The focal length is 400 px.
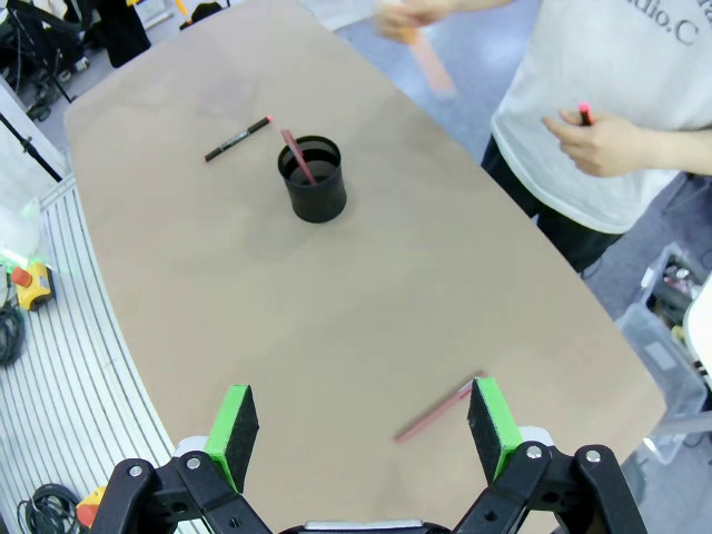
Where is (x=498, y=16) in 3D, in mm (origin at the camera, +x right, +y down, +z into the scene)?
(939, -1744, 2173)

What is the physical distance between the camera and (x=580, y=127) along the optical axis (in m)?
0.407

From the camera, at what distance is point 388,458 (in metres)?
0.462

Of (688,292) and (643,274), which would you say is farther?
(643,274)

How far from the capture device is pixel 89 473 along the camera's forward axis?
57.5cm

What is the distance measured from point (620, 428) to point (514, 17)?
269.8 cm

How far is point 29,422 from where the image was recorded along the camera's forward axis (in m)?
0.607

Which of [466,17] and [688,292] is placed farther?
[466,17]

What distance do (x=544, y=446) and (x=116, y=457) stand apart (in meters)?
0.740

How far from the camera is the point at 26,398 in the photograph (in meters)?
0.624

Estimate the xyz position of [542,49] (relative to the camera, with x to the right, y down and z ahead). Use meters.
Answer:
(0.284, -0.352, 0.506)

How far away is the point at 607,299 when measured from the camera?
4.798 feet

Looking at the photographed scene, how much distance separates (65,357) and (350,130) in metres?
0.706

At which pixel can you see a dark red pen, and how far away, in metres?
(436,409), 0.475 metres

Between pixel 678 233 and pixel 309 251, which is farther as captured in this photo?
pixel 678 233

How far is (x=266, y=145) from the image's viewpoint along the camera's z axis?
2.084 ft

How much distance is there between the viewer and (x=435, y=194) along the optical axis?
58.8 cm

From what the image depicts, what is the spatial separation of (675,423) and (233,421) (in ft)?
5.693
